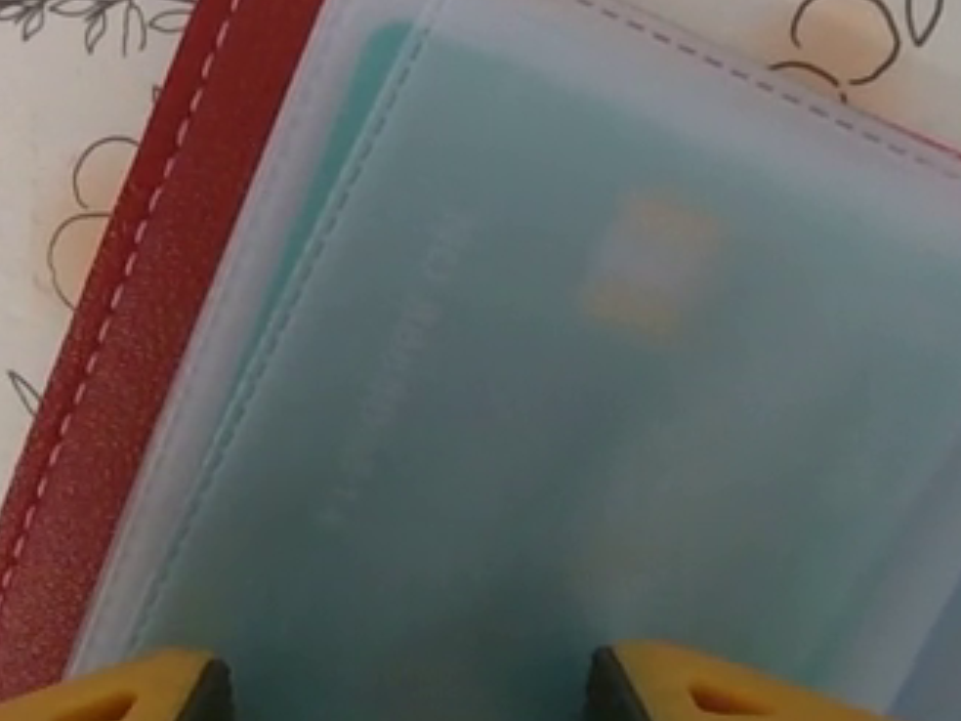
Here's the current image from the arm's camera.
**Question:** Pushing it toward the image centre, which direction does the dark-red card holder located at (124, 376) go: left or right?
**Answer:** right

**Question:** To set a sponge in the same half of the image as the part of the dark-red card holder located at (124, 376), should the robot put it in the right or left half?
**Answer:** left

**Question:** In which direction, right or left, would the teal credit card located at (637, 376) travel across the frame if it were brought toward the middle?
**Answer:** left

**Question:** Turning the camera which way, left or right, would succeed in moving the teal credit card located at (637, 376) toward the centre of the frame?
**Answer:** right

